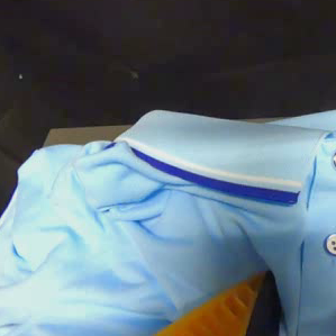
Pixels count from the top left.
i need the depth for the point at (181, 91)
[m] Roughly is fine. 0.76
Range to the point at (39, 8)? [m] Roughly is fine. 0.61
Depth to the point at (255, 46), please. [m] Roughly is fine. 0.62
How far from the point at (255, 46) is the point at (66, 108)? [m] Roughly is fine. 0.50
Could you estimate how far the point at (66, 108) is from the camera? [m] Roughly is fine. 0.87
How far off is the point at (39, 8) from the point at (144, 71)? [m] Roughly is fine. 0.27
